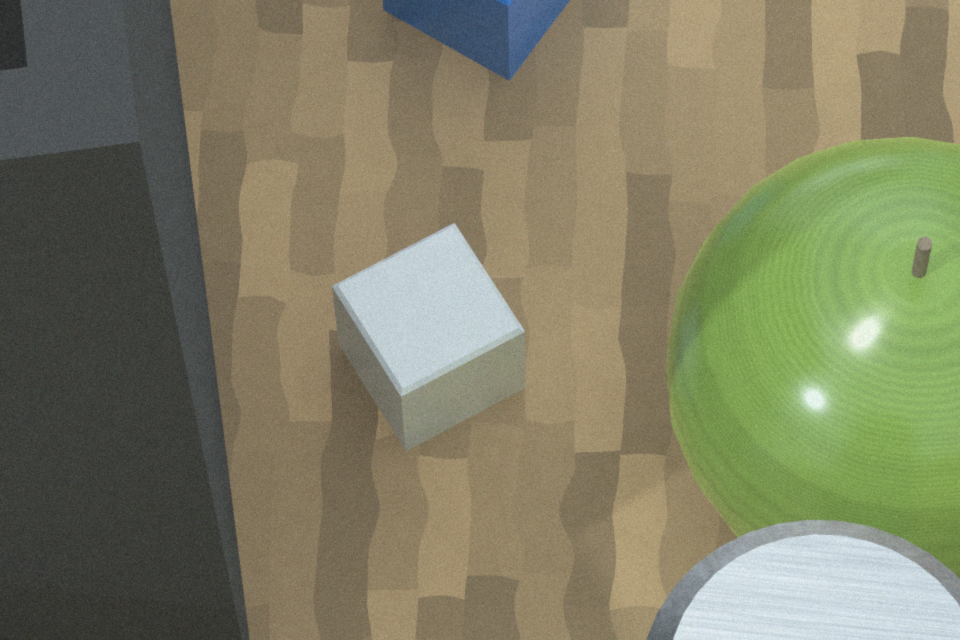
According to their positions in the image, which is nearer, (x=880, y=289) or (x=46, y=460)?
(x=46, y=460)

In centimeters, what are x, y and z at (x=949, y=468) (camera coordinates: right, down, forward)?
(7.8, 2.5, 60.8)

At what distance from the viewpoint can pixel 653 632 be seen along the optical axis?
20.65 inches

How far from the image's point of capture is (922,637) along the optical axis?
52.0cm

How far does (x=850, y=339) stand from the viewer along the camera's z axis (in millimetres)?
608

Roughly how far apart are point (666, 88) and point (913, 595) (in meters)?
0.211

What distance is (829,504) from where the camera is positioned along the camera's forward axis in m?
0.615

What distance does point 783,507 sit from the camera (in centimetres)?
62.0

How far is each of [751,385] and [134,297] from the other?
0.151 meters

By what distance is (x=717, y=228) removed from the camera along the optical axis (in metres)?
0.640

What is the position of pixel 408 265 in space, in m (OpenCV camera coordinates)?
(-0.013, -0.010, 0.669)

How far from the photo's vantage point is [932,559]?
1.735ft

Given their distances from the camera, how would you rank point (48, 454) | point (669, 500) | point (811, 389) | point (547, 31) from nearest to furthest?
point (48, 454), point (811, 389), point (669, 500), point (547, 31)

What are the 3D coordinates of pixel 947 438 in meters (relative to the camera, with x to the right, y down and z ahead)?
(0.078, 0.020, 0.606)

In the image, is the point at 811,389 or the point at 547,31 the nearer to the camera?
the point at 811,389

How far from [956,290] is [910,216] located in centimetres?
1.6

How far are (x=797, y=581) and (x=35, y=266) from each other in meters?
0.120

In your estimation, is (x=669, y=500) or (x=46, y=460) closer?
(x=46, y=460)

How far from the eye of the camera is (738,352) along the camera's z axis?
0.618 metres

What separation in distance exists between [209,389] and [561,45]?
0.130 m

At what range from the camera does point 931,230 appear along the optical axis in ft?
2.017

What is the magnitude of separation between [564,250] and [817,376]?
101mm

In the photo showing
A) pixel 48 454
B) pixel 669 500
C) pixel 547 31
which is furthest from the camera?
pixel 547 31
